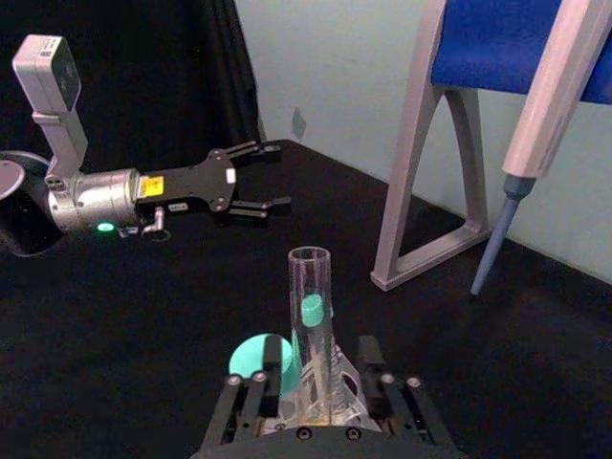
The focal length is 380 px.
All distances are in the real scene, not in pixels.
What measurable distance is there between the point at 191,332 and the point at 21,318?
230 millimetres

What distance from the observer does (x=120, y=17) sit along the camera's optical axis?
790mm

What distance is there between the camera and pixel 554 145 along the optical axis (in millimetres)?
224

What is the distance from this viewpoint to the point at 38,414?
1.075 ft

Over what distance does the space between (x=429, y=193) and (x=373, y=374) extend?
1.482 ft

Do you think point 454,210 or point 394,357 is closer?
point 394,357

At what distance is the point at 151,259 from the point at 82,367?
179mm

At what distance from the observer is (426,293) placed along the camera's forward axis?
0.392 meters

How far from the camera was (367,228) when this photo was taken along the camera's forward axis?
51.4 centimetres

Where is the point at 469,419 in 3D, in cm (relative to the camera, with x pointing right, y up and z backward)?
(12.2, -14.0, -27.5)

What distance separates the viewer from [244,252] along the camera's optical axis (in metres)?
0.503

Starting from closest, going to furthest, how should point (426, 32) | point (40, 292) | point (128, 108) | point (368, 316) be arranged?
point (426, 32) → point (368, 316) → point (40, 292) → point (128, 108)

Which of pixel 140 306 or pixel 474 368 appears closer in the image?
pixel 474 368

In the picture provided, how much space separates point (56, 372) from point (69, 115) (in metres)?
0.249

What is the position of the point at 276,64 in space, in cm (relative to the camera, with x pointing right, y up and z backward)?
(-5.8, 35.5, -80.5)

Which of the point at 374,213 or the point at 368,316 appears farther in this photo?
the point at 374,213

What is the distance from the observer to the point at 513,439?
25.8cm

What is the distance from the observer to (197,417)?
304 millimetres

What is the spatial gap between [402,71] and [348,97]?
0.455 feet

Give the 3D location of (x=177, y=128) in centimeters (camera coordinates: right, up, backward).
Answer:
(-31.4, 25.1, -93.2)

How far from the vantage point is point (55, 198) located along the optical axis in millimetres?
343

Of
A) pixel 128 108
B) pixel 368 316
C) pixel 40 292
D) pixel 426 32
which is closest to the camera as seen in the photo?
pixel 426 32

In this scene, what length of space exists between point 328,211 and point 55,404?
395mm
